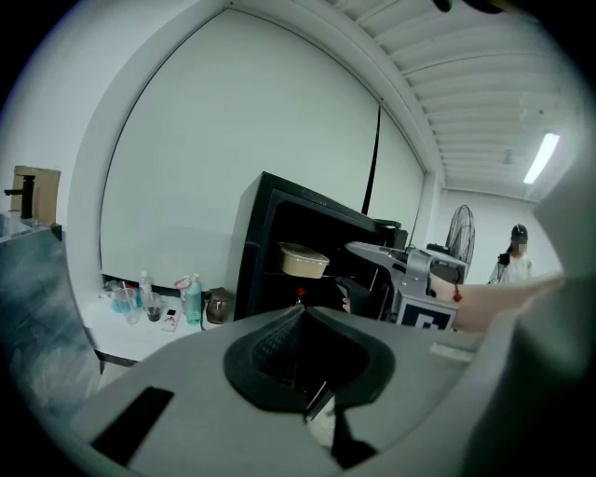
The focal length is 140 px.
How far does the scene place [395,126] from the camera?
133.8 centimetres

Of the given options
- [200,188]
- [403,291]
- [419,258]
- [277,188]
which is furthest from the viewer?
[200,188]

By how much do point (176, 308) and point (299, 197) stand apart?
0.890m

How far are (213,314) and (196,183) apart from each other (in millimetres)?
656

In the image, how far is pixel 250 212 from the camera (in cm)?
20.7

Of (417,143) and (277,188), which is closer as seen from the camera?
(277,188)

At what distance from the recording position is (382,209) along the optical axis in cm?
136.1

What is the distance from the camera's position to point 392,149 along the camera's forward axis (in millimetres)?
1340

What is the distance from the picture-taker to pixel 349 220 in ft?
0.970

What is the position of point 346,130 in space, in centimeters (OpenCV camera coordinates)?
(37.9, -87.6, 95.0)

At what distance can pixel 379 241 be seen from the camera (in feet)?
1.233

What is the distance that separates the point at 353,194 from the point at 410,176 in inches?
58.13

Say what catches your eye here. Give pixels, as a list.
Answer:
- standing fan (461, 234)
- person (514, 254)

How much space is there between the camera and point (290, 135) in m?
0.742

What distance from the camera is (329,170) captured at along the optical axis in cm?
93.5

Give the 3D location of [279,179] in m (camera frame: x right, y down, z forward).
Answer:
(-0.032, -0.091, 0.207)

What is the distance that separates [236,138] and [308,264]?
74.2cm

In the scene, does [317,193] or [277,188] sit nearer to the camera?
[277,188]
